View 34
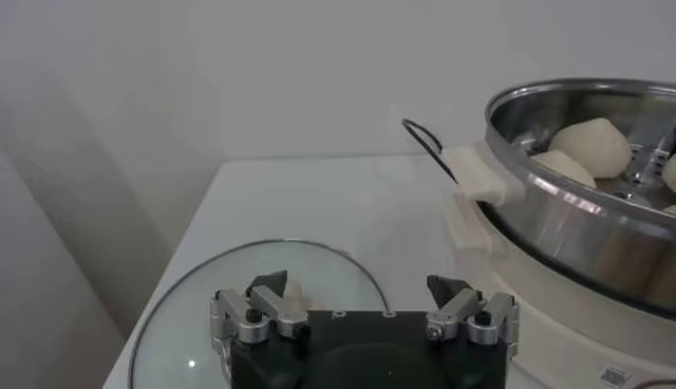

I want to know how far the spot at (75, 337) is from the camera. ~63.7 cm
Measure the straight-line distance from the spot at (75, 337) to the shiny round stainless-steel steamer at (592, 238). ~80.9 cm
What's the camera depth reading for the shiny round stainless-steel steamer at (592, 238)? ~24.2 cm
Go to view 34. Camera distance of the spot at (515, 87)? ~38.4 cm
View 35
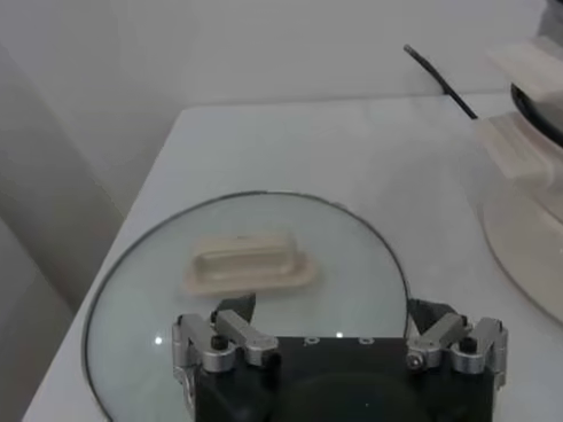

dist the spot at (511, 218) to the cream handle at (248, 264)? ~23.3 cm
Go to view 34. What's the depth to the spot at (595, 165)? ~35.2 cm
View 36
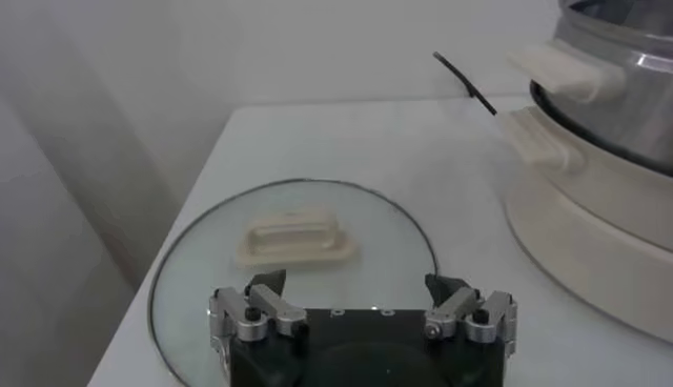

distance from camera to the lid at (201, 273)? ~34.4 cm
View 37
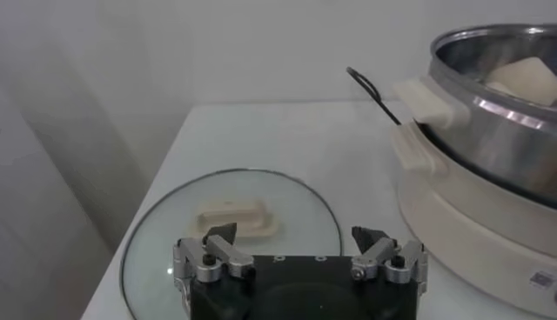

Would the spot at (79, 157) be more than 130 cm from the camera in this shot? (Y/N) N
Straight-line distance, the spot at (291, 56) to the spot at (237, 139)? ~22.3 cm
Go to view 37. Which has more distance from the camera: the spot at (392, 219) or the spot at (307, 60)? the spot at (307, 60)
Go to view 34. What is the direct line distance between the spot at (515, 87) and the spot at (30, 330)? ~77.9 cm
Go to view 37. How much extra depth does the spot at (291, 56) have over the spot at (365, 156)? ~9.8 cm
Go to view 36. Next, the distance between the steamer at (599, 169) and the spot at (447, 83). ~43.6 cm
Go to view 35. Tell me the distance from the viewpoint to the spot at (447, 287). ~33.9 cm
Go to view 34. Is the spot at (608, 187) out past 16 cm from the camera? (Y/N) Y
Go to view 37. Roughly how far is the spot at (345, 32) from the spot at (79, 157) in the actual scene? ~74.5 cm
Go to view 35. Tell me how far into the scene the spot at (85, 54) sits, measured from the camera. ~59.3 cm
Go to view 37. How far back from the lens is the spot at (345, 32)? ~59.6 cm
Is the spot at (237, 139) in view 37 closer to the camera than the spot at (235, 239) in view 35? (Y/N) N
